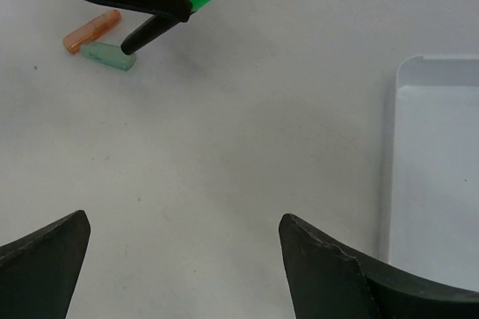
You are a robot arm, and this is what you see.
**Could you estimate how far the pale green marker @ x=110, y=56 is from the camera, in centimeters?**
~42.8 cm

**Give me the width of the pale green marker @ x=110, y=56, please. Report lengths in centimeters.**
~2.8 cm

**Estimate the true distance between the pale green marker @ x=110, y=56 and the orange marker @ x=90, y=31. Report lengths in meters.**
~0.056 m

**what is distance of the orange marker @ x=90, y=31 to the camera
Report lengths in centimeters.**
~44.9 cm

